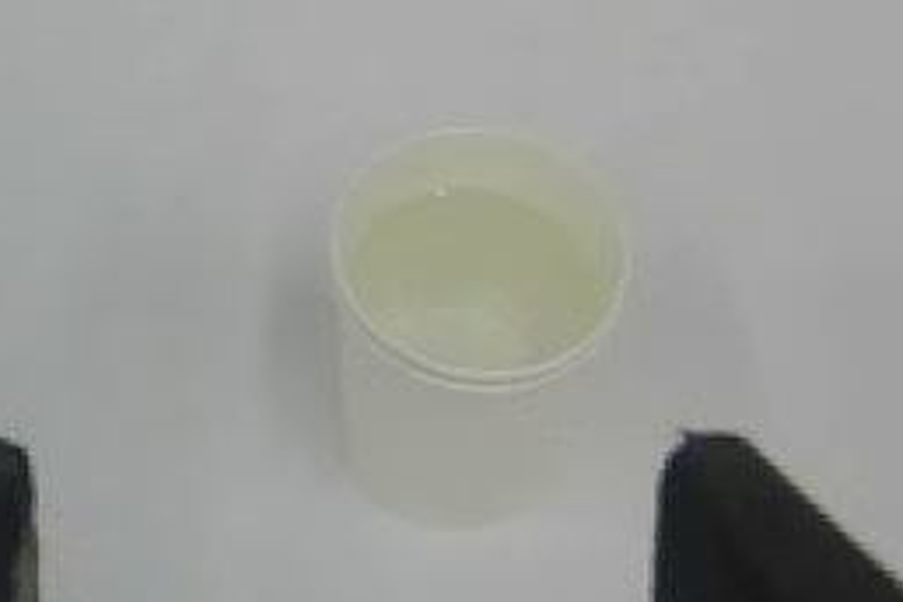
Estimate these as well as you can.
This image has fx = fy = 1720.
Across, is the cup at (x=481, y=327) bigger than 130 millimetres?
no

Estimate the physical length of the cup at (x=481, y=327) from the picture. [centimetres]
10.2 centimetres

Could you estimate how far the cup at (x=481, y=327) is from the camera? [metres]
0.459 metres

